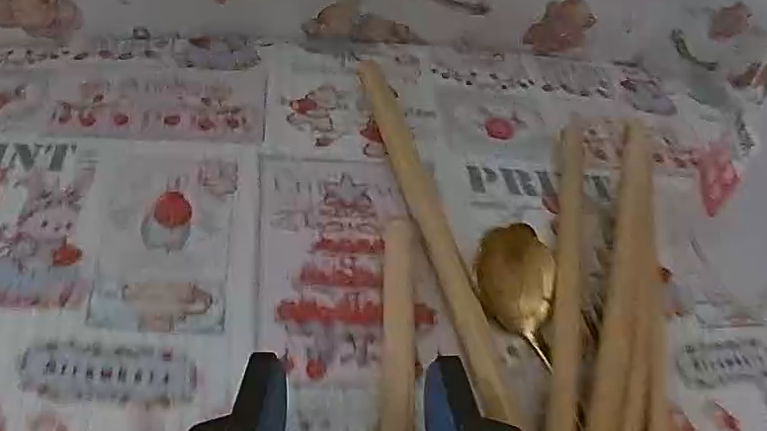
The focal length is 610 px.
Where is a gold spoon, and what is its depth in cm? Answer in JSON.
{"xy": [513, 266], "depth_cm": 15.3}
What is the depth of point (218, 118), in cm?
18.8
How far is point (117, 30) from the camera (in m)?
0.200
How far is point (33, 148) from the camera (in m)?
0.170
